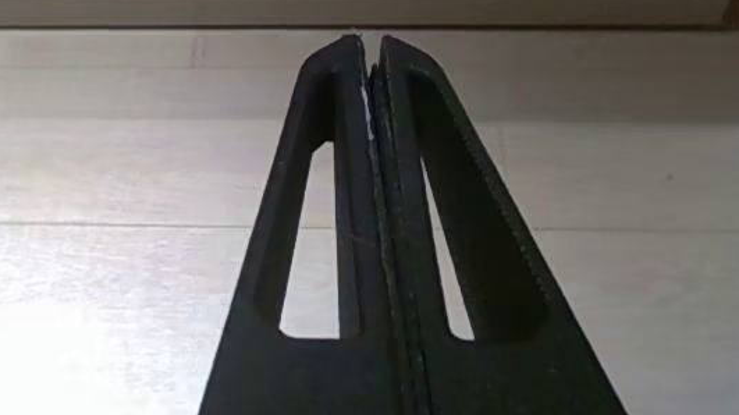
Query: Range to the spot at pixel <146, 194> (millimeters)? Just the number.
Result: 861
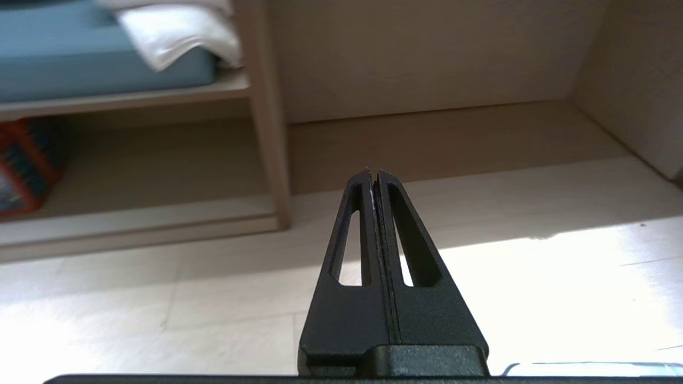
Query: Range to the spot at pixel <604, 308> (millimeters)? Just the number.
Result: 786
